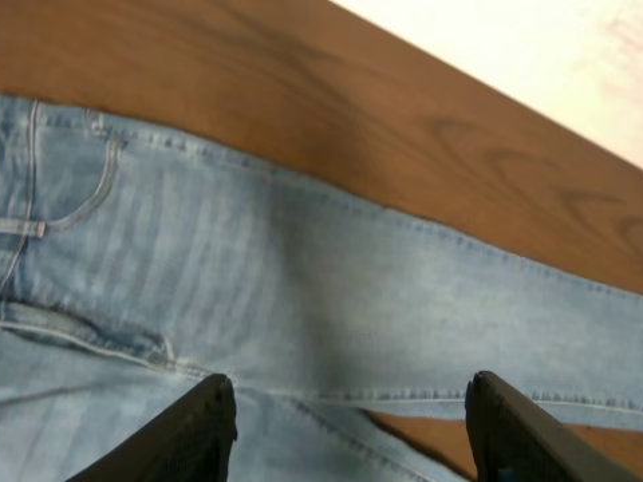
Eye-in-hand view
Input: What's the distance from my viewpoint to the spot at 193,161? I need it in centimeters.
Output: About 44.8 centimeters.
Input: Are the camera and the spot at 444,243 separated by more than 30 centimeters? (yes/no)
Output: Yes.
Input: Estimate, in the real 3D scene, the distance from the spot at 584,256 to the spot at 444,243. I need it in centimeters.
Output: About 19.6 centimeters.
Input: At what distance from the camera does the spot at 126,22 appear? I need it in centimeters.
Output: About 47.6 centimeters.
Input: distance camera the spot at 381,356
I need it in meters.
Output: About 0.437 meters.
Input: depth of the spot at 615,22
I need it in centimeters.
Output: About 41.9 centimeters.
